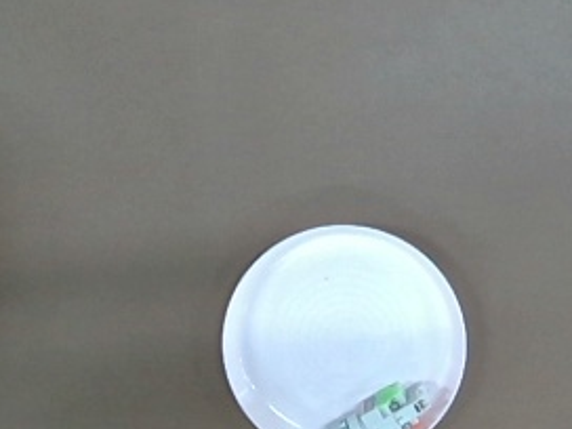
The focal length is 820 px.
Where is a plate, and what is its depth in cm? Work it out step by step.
Position in the image: (341, 314)
Opposite edges: (223, 344), (465, 344)
Apparent size = 465 - 223 = 242 px
Real size ≈ 18.4 cm
Distance = focal length × real size / apparent size = 820 × 18.4 / 242 = 62.3 cm
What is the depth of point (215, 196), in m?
0.63
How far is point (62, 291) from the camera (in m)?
0.64
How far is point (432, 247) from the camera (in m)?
0.63
